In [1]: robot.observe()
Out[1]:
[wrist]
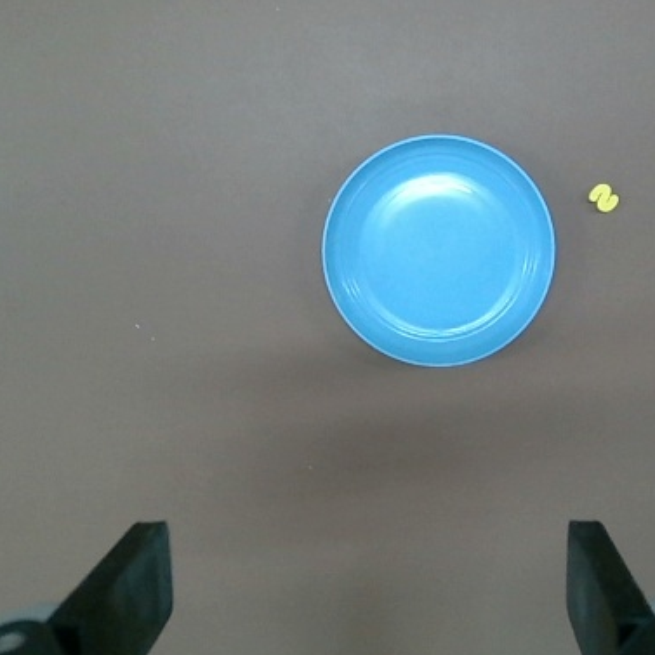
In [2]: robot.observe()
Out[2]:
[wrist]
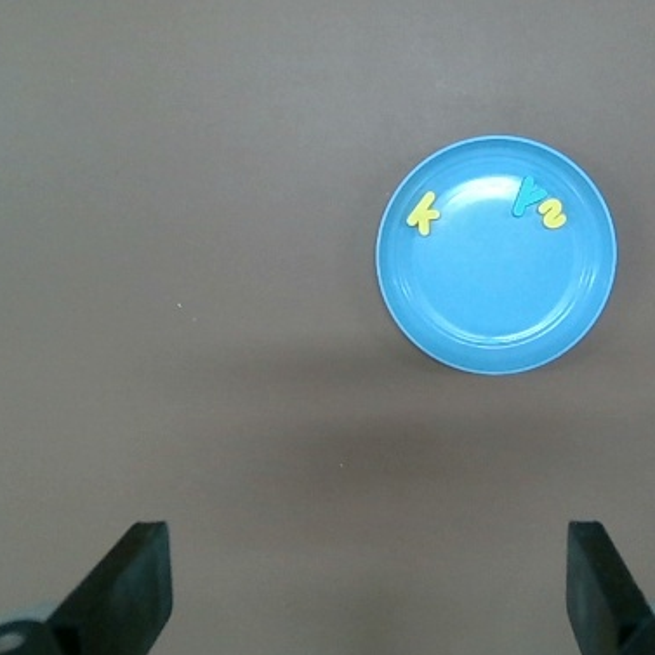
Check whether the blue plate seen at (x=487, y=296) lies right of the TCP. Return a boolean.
True
